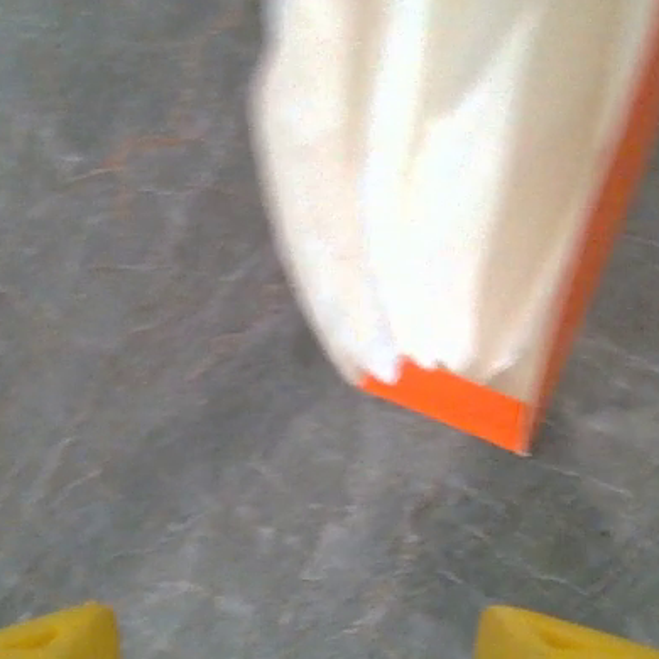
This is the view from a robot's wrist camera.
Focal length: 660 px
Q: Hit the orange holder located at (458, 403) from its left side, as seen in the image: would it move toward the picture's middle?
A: no
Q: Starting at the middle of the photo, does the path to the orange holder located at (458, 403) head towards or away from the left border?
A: away from
